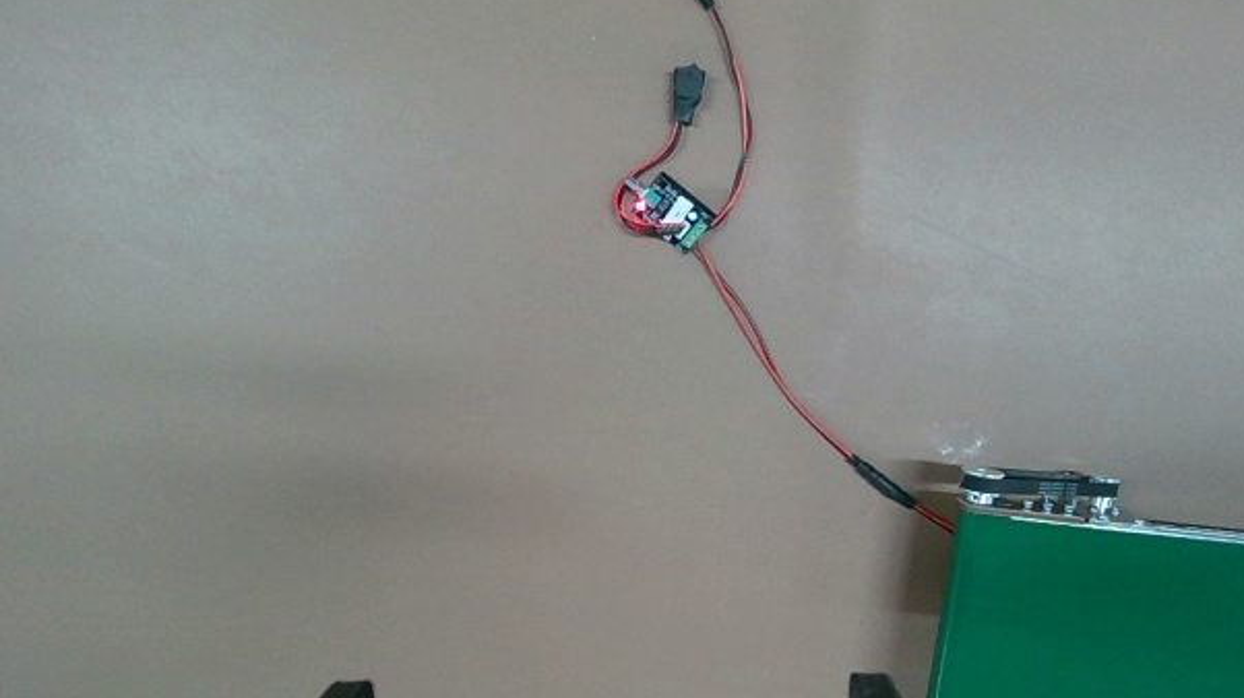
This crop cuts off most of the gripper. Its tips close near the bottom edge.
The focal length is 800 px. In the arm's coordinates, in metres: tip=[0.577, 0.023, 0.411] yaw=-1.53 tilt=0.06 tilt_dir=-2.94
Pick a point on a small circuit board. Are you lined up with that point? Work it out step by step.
Small circuit board: at (674, 213)
Where the gripper would land: (648, 395)
Error right in the picture ≈ 0.020 m
Error up in the picture ≈ 0.127 m
Picture right, in the arm's axes = (cos(yaw), sin(yaw)) = (cos(-1.53), sin(-1.53)) = (0.041, -0.999)
Picture up, in the arm's axes = (-sin(yaw), cos(yaw)) = (0.999, 0.041)
Move = error right × picture right + error up × picture up = 0.020 × (0.041, -0.999) + 0.127 × (0.999, 0.041) = (0.128, -0.015) m
Goal = tip + move = (0.577, 0.023) + (0.128, -0.015) = (0.705, 0.008) m
Distance to move = √(0.128² + (-0.015)²) = 0.129 m
Lined up (within 0.02 m)? 0.129 ≥ 0.02, so no
